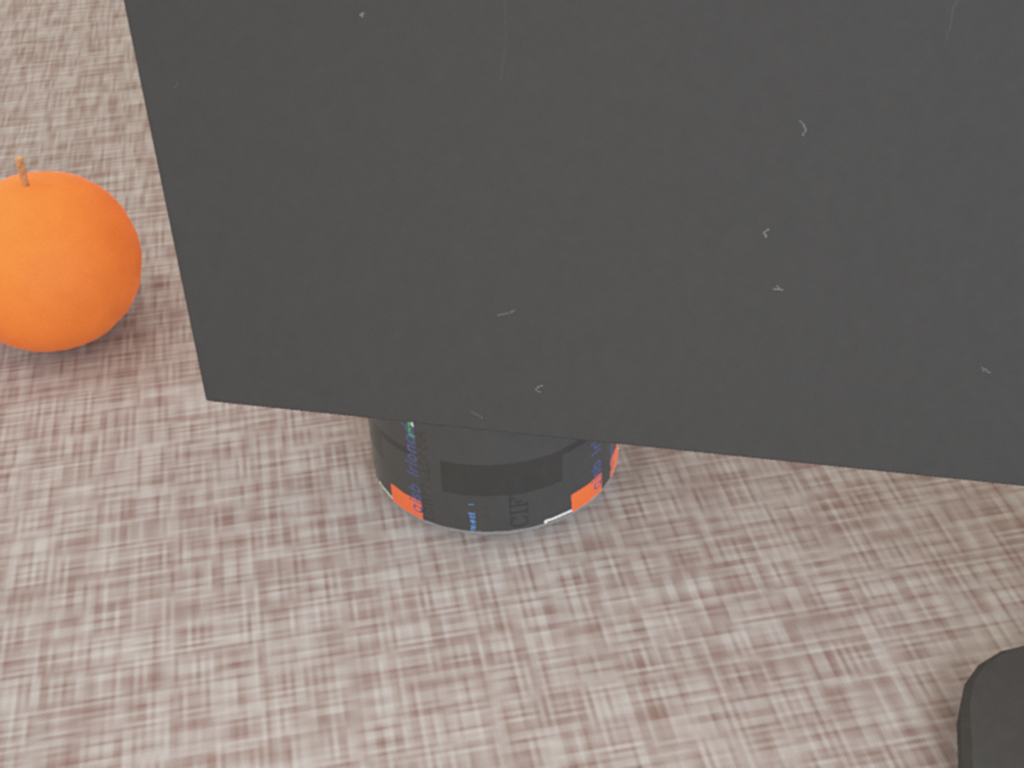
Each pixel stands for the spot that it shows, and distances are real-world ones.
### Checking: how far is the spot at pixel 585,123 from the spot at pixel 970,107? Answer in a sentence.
They're about 5.2 cm apart.

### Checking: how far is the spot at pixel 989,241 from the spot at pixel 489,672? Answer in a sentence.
They're about 20.6 cm apart.

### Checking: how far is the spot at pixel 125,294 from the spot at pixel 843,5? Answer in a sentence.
They're about 34.4 cm apart.

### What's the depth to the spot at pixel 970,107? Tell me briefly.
Around 19.0 cm.

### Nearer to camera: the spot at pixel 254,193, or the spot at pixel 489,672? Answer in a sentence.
That would be the spot at pixel 254,193.

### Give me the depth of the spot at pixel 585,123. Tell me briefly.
20.4 cm from the camera.

